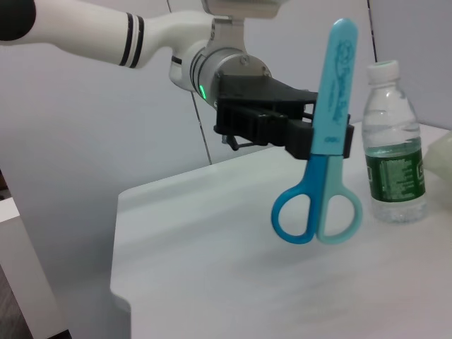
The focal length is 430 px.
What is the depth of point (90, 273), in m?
0.93
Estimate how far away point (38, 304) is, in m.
1.27
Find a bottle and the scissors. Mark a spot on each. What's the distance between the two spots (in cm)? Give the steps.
Bottle: at (392, 155), depth ~ 46.3 cm
Scissors: at (325, 134), depth ~ 30.9 cm
Difference in the image plane ~ 10.6 cm
Depth difference = 46.3 - 30.9 = 15.4 cm
Distance = sqrt(difference in the image plane**2 + depth difference**2) = sqrt(10.6**2 + 15.4**2) = 18.7 cm
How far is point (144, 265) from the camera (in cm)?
53.6
